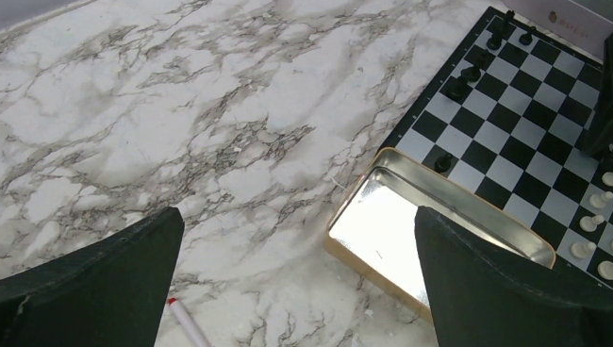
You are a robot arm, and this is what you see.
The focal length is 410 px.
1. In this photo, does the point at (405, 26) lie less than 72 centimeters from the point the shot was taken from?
yes
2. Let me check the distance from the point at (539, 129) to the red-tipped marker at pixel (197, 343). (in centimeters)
Roughly 42.9 centimeters in a straight line.
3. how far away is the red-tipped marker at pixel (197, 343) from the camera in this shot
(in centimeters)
Around 37.7 centimeters.
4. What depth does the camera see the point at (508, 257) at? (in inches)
Estimated at 3.7 inches.
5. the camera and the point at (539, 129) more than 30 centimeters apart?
yes
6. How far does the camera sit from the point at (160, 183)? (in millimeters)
Close to 445 millimeters.
